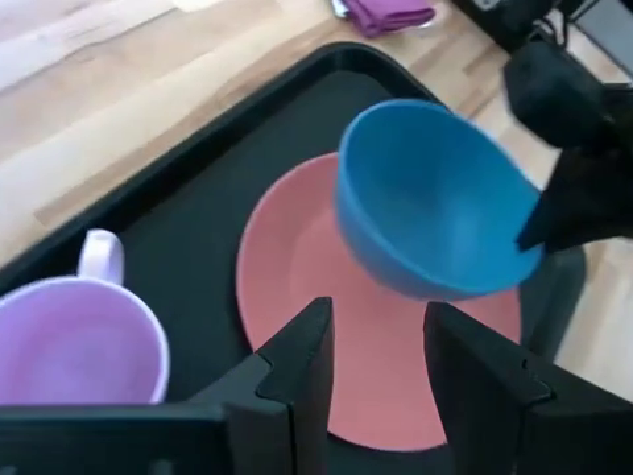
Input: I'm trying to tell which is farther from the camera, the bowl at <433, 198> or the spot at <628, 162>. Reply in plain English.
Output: I think the bowl at <433, 198>.
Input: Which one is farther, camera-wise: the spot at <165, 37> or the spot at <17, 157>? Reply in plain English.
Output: I think the spot at <165, 37>.
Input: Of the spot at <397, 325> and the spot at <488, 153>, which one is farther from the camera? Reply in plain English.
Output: It would be the spot at <397, 325>.
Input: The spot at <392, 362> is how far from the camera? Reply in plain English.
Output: I'd say 13.1 inches.
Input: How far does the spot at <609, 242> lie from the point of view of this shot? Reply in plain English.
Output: Roughly 18.6 inches from the viewpoint.
